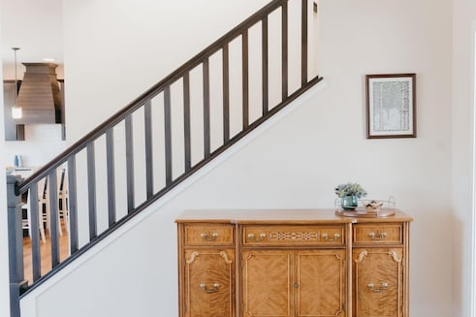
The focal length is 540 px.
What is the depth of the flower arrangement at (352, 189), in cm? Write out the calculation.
Endpoints: (334, 190), (366, 191)
Real span ~ 21.9 cm
Apparent span = sqrt((366 - 334)**2 + (191 - 190)**2) = 32 px
Depth = focal length * real span / apparent span = 540 * 21.9 / 32 = 369.6 cm
